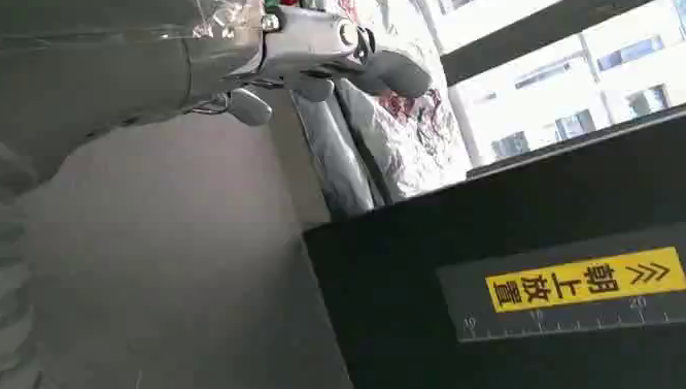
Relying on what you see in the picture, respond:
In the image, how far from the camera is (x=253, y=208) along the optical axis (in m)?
0.282

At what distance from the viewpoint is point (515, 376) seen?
25.2 cm

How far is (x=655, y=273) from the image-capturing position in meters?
0.212

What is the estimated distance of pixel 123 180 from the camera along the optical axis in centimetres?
20.2

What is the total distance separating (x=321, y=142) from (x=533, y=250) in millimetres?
185

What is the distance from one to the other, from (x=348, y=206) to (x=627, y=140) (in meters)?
0.196

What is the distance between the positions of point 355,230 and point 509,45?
80.29 inches

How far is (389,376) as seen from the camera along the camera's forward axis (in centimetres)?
29.4

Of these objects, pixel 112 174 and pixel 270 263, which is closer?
pixel 112 174

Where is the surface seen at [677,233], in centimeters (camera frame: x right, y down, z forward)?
(15.2, 1.8, 20.6)

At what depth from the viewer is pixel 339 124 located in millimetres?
363

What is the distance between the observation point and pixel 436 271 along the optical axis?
26.7cm

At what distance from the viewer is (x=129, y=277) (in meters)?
0.191

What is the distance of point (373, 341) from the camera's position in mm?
297

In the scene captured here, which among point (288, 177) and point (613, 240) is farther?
point (288, 177)

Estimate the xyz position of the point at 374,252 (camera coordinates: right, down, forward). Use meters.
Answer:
(0.020, 0.037, 0.288)

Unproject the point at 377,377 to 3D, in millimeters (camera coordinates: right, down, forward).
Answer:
(23, 123, 299)

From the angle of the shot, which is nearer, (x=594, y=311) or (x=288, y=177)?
(x=594, y=311)

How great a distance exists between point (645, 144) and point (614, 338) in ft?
0.316

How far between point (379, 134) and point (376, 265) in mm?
121

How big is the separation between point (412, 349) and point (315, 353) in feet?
0.208
